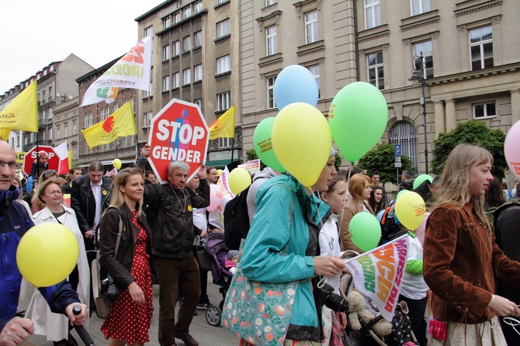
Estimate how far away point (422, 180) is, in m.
6.816
